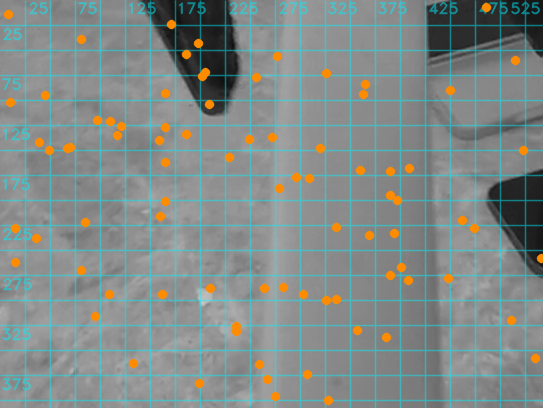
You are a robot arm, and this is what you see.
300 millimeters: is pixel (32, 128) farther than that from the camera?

yes

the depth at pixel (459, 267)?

349 millimeters

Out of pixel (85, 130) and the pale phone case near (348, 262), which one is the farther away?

pixel (85, 130)

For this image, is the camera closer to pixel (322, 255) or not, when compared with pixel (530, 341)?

yes

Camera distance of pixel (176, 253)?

386 millimeters

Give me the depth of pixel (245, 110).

467 millimeters

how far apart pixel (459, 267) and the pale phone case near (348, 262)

306 millimeters

